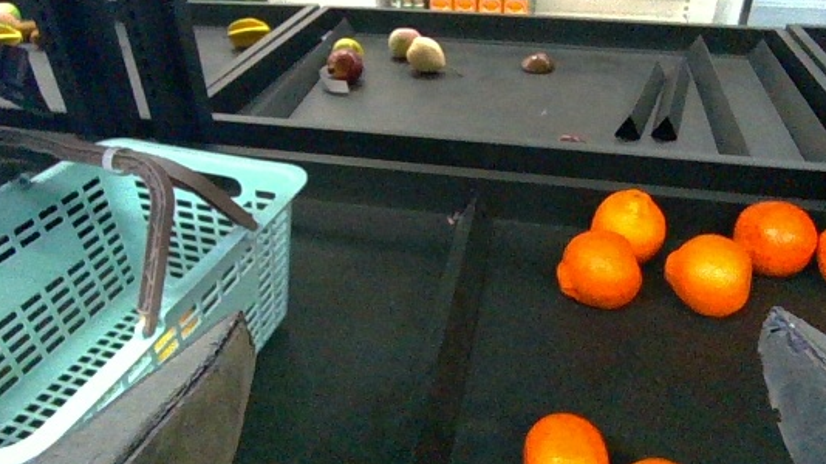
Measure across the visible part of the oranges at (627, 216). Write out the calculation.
Real span ≈ 8.8 cm
Opposite edges: (603, 201), (664, 241)
Span in pixels = √((664 − 603)² + (241 − 201)²) = 73 px
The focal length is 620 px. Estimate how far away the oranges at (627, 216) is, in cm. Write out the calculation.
Depth = focal length × real span ÷ span in pixels = 620 × 8.8 ÷ 73 = 74.7 cm
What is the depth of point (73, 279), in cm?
68.1
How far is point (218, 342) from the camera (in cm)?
8.9
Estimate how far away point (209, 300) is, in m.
0.507
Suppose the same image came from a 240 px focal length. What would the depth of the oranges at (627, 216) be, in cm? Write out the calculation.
Depth = focal length × real span ÷ span in pixels = 240 × 8.8 ÷ 73 = 28.9 cm
